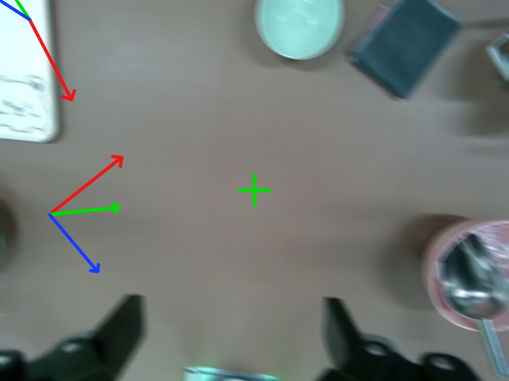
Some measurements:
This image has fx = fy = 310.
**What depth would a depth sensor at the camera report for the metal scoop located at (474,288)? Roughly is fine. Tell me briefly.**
Somewhere near 51 cm.

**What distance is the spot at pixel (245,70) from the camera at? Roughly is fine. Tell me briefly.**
I'd estimate 51 cm.

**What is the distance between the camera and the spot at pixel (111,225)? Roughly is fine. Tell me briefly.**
Depth: 58 cm.

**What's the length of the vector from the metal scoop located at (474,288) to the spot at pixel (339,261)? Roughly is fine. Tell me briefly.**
That's roughly 22 cm.

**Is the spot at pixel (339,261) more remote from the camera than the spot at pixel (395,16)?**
Yep.

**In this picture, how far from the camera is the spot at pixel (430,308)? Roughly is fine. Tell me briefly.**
The depth is 59 cm.

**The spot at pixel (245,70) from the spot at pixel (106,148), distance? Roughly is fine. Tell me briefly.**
About 28 cm, straight-line.

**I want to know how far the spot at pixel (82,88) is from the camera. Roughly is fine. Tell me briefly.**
It's about 53 cm away.

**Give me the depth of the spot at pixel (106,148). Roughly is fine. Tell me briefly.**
Depth: 55 cm.

